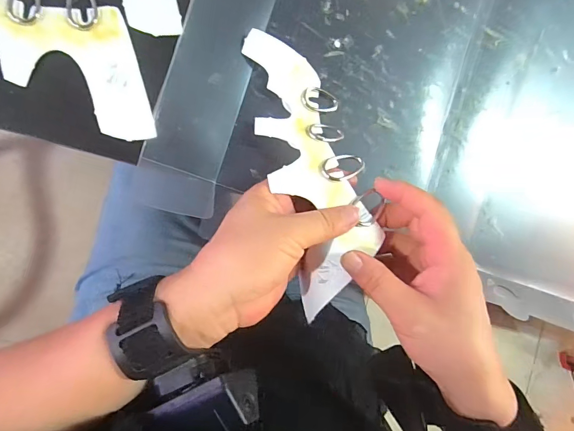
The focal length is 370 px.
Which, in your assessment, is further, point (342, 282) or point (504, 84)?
point (504, 84)

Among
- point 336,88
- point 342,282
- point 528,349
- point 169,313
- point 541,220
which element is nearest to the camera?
point 169,313

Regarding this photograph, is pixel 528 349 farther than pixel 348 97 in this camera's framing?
Yes

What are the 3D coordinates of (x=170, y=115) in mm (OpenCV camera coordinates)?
(-85, -73, 268)

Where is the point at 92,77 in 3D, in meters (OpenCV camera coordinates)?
(-0.138, -0.098, 0.260)

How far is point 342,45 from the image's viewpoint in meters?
0.292

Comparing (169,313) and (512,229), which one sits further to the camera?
(512,229)

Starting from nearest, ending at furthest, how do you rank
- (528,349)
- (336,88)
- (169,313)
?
(169,313), (336,88), (528,349)

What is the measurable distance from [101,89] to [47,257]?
2.725ft

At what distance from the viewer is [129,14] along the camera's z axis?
0.865 feet

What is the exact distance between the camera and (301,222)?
218 mm

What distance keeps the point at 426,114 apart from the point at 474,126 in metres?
0.048

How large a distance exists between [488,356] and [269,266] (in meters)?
0.137

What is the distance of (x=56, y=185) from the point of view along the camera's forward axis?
0.915m

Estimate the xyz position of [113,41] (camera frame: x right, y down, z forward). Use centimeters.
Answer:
(-12.4, -12.4, 26.2)

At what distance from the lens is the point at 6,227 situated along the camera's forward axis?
91.8 centimetres

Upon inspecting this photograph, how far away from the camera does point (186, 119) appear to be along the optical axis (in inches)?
10.70

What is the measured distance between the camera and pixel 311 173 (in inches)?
9.90

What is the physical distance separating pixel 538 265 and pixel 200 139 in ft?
1.040

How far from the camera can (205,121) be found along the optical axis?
275 mm

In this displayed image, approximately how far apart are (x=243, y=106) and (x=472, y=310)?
0.209m

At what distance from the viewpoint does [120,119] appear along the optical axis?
0.872 feet

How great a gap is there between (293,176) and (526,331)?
4.259ft
